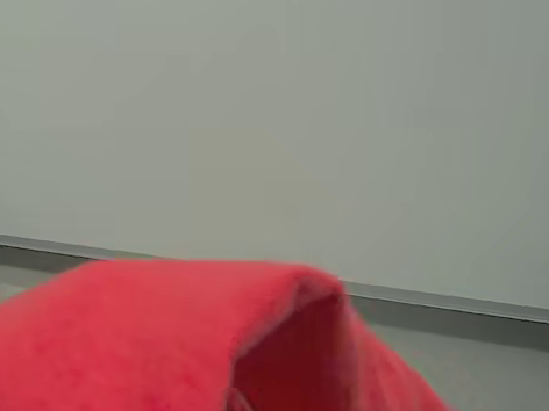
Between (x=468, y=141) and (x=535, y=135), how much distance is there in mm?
56

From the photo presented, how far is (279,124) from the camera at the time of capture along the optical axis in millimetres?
653

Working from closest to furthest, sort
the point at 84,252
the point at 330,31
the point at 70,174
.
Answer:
the point at 330,31 → the point at 70,174 → the point at 84,252

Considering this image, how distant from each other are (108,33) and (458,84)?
355 mm

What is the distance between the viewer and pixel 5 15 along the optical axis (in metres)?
0.62

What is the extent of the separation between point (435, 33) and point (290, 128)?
6.29 inches

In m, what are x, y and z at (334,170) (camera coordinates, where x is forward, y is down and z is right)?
(0.674, -0.038, 0.062)

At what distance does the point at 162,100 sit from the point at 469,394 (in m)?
0.48

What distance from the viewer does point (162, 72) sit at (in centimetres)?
63.7

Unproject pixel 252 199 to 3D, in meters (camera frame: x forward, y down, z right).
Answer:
(0.708, -0.007, -0.027)

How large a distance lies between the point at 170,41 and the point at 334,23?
165mm

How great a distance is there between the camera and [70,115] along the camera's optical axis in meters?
0.68

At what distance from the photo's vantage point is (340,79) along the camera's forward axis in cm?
61.9

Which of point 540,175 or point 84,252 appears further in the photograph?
point 84,252

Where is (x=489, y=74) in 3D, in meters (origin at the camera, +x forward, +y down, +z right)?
(0.600, -0.118, 0.189)

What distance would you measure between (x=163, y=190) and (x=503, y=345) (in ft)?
1.50

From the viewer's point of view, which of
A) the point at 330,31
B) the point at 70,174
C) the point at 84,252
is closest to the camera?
the point at 330,31

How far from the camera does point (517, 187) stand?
65.7 centimetres

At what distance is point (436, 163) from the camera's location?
2.147ft

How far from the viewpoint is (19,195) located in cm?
76.1

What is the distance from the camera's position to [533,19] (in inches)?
22.48

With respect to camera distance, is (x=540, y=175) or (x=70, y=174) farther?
(x=70, y=174)
